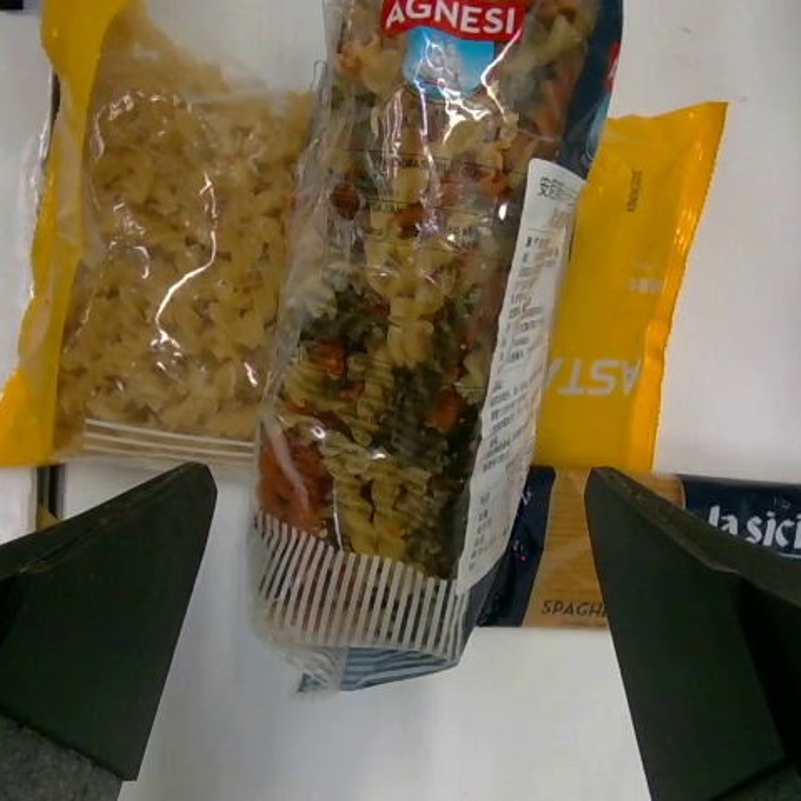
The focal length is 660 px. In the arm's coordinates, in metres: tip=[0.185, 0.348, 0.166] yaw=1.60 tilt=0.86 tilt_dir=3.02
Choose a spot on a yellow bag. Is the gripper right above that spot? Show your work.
Yellow bag: pixel (646, 187)
Spot straight below the gripper: (395, 479)
Offset right in the picture ≈ 0.113 m
Offset up in the picture ≈ 0.101 m
Picture right, in the arm's axes = (cos(yaw), sin(yaw)) = (cos(1.60), sin(1.60)) = (-0.029, 1.000)
Picture up, in the arm's axes = (-sin(yaw), cos(yaw)) = (-1.000, -0.029)
Move = offset right · picture right + offset up · picture up = 0.113 · (-0.029, 1.000) + 0.101 · (-1.000, -0.029) = (-0.104, 0.110) m
Goal = tip + move = (0.185, 0.348) + (-0.104, 0.110) = (0.081, 0.458) m
Length of the move = √((-0.104)² + 0.110²) = 0.151 m
Lined up (within 0.02 m)? 0.151 ≥ 0.02, so no
